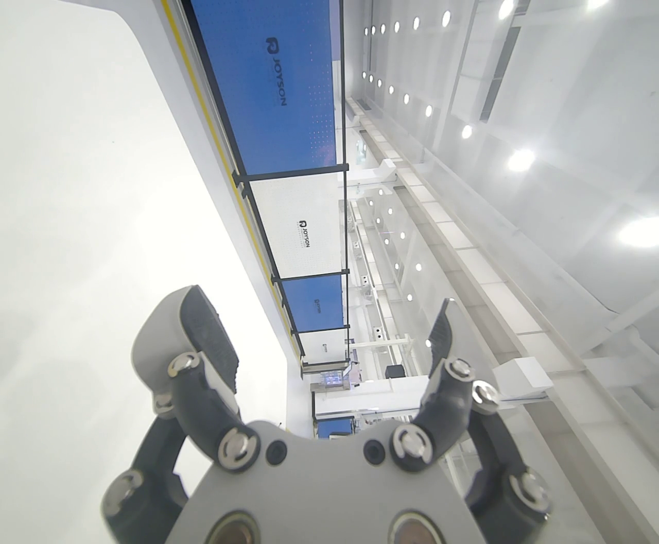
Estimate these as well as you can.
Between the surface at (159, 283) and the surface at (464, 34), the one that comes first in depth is the surface at (159, 283).
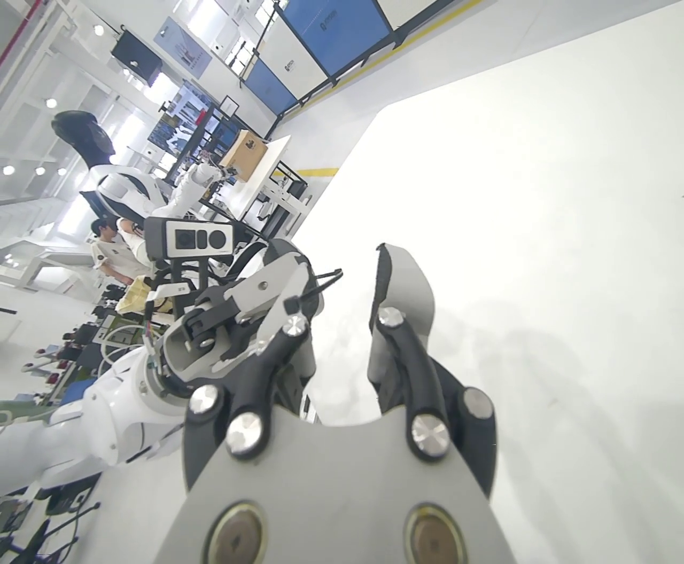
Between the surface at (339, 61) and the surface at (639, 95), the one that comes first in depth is the surface at (639, 95).
